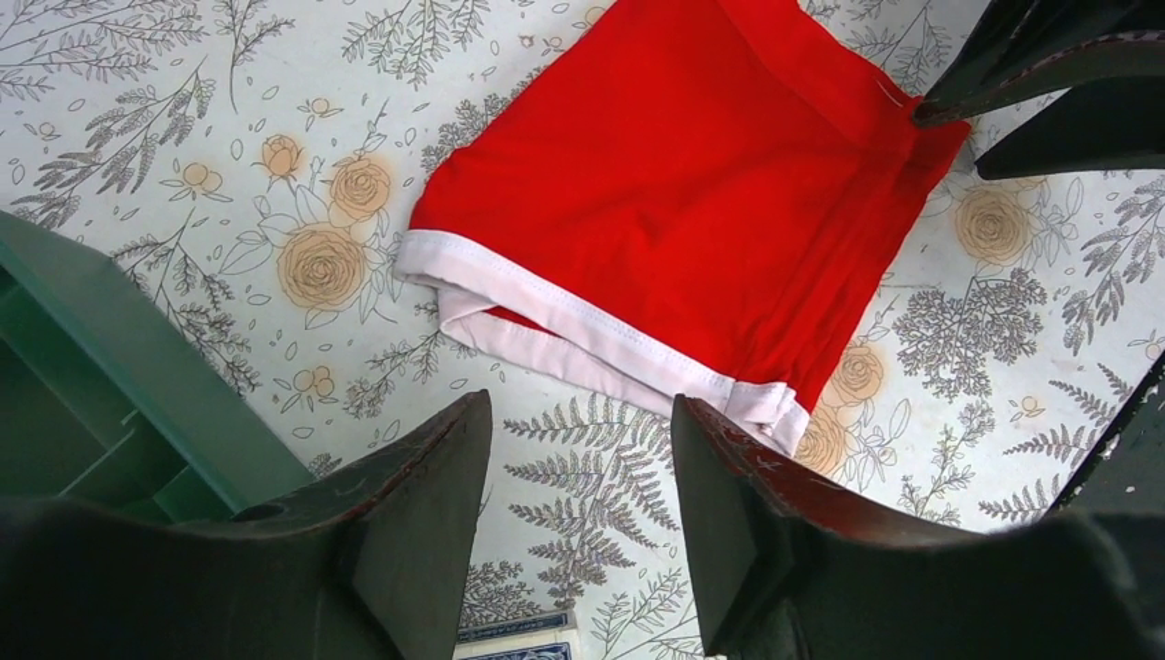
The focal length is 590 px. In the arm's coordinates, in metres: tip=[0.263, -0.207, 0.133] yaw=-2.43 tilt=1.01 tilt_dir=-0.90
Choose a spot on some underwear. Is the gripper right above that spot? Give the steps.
Underwear: at (657, 234)
Spot straight below the gripper: (559, 413)
Gap right in the image ≈ 0.044 m
Gap up in the image ≈ 0.083 m
Image right, in the arm's axes = (cos(yaw), sin(yaw)) = (cos(-2.43), sin(-2.43)) = (-0.757, -0.653)
Image up, in the arm's axes = (-sin(yaw), cos(yaw)) = (0.653, -0.757)
Move = gap right × image right + gap up × image up = 0.044 × (-0.757, -0.653) + 0.083 × (0.653, -0.757) = (0.021, -0.092) m
New position = tip + move = (0.263, -0.207) + (0.021, -0.092) = (0.284, -0.299) m
Distance to move = √(0.021² + (-0.092)²) = 0.094 m
Lined up (within 0.02 m)? 0.094 ≥ 0.02, so no
